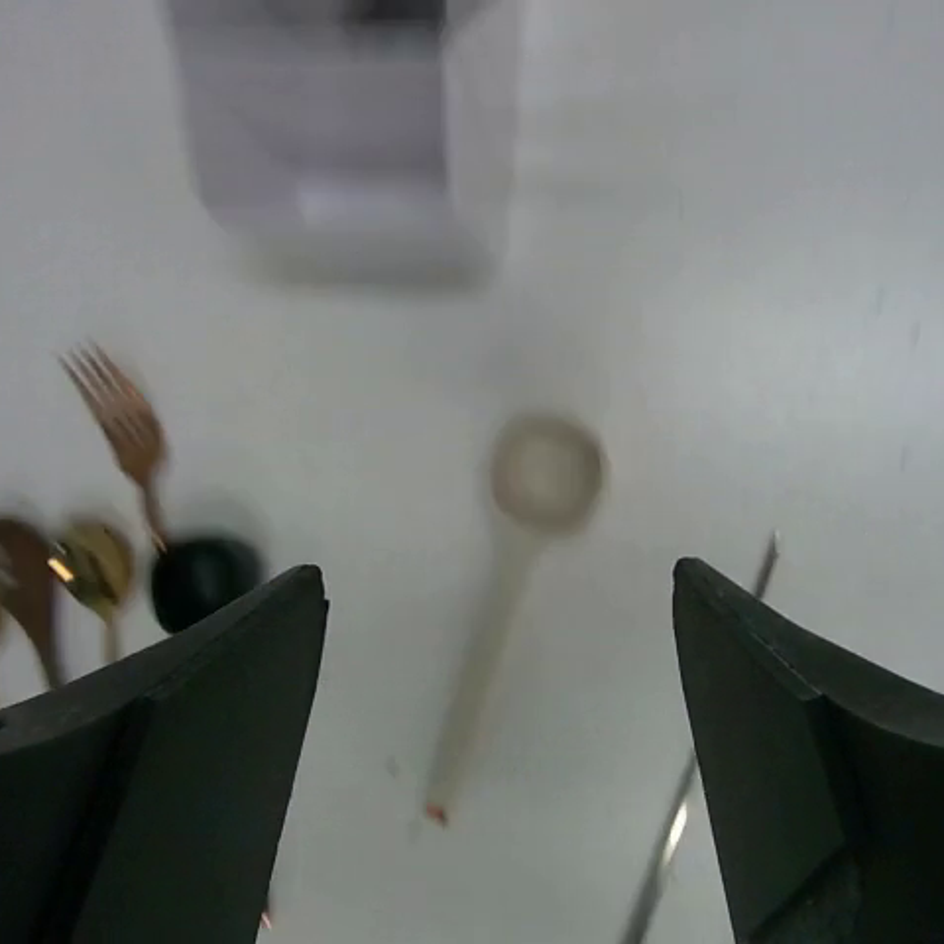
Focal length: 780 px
Horizontal side of the fingertips where the brown spoon at pixel x=16, y=551 appears: left
Best lateral move for the gripper to line up with the copper fork at pixel x=130, y=423: left.
